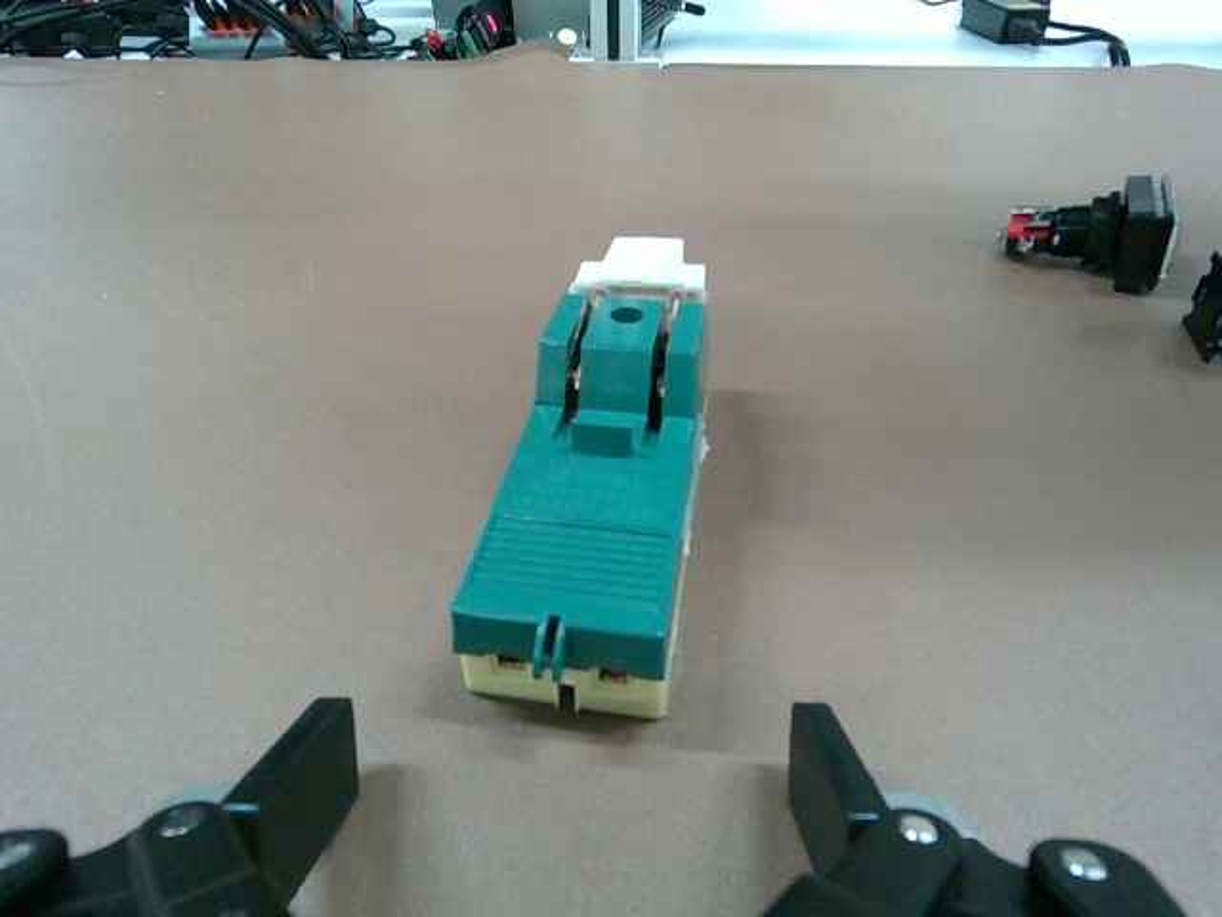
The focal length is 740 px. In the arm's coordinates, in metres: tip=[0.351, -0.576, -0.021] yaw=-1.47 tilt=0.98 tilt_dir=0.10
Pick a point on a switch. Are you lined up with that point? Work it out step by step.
Switch: at (583, 516)
Spot straight below the gripper: (570, 746)
Gap right in the image ≈ 0.003 m
Gap up in the image ≈ 0.031 m
Image right, in the arm's axes = (cos(yaw), sin(yaw)) = (cos(-1.47), sin(-1.47)) = (0.101, -0.995)
Image up, in the arm's axes = (-sin(yaw), cos(yaw)) = (0.995, 0.101)
Move = gap right × image right + gap up × image up = 0.003 × (0.101, -0.995) + 0.031 × (0.995, 0.101) = (0.031, 0.000) m
Target = tip + move = (0.351, -0.576) + (0.031, 0.000) = (0.382, -0.576) m
Length of the move = √(0.031² + 0.000²) = 0.031 m
Lined up (within 0.02 m)? 0.031 ≥ 0.02, so no
